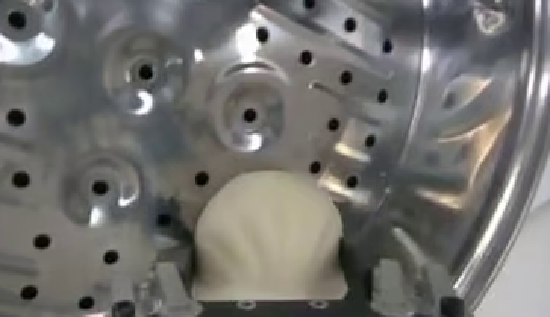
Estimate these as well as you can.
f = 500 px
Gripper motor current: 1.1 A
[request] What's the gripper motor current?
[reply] The gripper motor current is 1.1 A.
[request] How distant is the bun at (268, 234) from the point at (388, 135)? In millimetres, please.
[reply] 85 millimeters or so.
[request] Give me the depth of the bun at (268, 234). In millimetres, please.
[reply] Close to 229 millimeters.
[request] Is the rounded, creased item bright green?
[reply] No, the rounded, creased item is off-white.
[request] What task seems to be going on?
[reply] Handling a bun in a steamer
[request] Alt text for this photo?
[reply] A pale, rounded item with soft creases sits near a gripper above a shiny metal surface dotted with holes.
